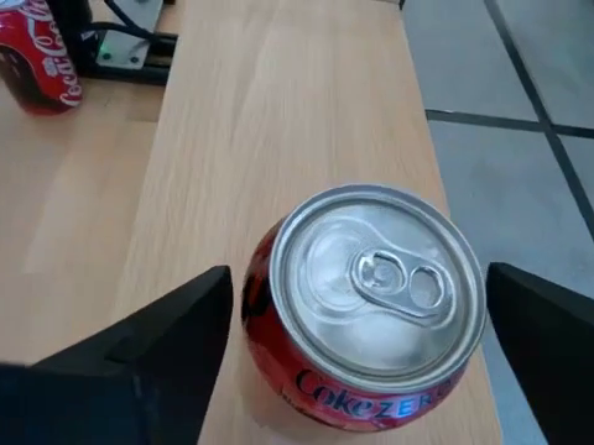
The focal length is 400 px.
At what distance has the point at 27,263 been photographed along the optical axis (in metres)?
0.366

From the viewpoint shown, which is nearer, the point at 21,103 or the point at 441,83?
the point at 21,103

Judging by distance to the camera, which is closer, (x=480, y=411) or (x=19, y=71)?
(x=480, y=411)

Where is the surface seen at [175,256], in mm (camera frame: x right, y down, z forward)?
(-67, 19, 226)

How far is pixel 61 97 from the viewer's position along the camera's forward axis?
43.5cm

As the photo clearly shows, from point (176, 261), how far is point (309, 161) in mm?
111

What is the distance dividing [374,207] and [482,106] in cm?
229.0

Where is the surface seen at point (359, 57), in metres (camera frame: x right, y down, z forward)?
(0.055, -0.146, 0.351)

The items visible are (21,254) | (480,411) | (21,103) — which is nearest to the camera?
(480,411)

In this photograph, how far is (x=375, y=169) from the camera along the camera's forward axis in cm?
28.0

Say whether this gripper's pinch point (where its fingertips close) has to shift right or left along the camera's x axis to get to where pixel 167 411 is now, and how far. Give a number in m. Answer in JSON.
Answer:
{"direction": "left", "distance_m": 0.040}

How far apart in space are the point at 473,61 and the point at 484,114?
0.479 metres

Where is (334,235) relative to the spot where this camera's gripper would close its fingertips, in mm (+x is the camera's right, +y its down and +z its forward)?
(-7, -15, 2)

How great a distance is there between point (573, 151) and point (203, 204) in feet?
7.418

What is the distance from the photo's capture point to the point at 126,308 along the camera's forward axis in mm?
208

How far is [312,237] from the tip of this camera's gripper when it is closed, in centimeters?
1.9

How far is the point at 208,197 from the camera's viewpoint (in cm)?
24.9

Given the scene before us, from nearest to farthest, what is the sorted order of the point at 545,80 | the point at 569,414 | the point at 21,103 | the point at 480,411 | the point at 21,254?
the point at 569,414 → the point at 480,411 → the point at 21,254 → the point at 21,103 → the point at 545,80

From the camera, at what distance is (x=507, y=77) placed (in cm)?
228.8

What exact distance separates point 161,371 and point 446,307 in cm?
7.0

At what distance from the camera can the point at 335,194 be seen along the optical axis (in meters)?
0.116

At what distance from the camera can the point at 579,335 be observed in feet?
0.230

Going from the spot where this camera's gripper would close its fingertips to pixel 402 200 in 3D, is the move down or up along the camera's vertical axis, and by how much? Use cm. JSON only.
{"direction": "up", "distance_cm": 2.5}

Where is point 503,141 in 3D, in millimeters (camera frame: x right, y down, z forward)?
(1007, -397, 1903)

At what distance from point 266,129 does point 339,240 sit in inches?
7.62

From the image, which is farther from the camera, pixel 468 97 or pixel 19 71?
pixel 468 97

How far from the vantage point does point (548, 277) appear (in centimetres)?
148.0
